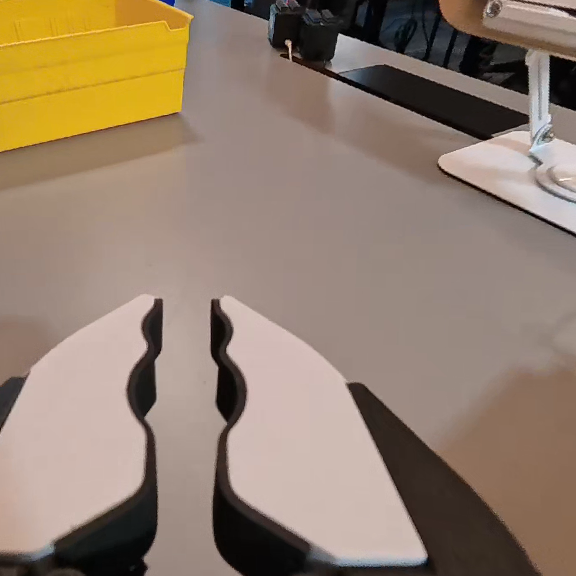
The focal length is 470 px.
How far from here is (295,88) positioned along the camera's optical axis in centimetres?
70.2

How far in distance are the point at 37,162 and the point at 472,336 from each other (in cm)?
43.1

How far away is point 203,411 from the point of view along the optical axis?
0.860 ft

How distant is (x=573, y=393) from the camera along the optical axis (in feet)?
1.044

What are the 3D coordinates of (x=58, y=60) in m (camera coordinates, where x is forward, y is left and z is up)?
(0.456, 0.233, 0.226)

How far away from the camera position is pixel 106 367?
9.2cm

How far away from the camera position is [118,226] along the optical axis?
395 millimetres

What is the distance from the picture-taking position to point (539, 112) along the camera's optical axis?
54.6 cm

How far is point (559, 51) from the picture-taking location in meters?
0.428

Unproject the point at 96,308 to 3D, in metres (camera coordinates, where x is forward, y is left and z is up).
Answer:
(0.313, 0.137, -0.015)

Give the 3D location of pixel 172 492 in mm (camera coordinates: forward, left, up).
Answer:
(221, 59, -102)

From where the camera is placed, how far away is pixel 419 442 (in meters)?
0.088

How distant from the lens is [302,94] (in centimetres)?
68.5
